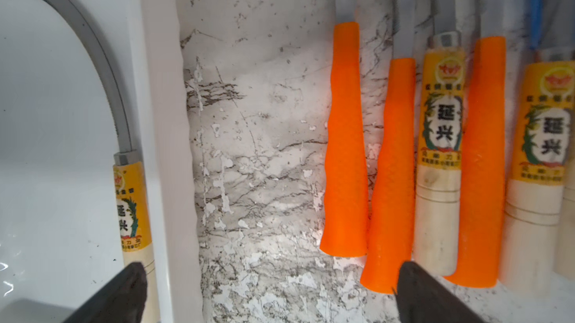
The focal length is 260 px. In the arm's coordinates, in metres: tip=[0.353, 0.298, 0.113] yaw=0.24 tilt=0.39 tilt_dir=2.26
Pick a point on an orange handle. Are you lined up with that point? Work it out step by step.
Orange handle: pixel (345, 203)
Going straight down, the gripper lands at: (290, 185)
Offset right in the picture: about 0.037 m
Offset up in the picture: about -0.003 m
Picture right, in the arm's axes = (cos(yaw), sin(yaw)) = (cos(0.24), sin(0.24)) = (0.971, 0.238)
Picture up, in the arm's axes = (-sin(yaw), cos(yaw)) = (-0.238, 0.971)
Move = offset right * picture right + offset up * picture up = 0.037 * (0.971, 0.238) + (-0.003) * (-0.238, 0.971) = (0.037, 0.006) m
Goal = tip + move = (0.353, 0.298) + (0.037, 0.006) = (0.390, 0.304) m
Distance to move = sqrt(0.037^2 + 0.006^2) = 0.037 m
Lined up (within 0.02 m)? 0.037 >= 0.02, so no
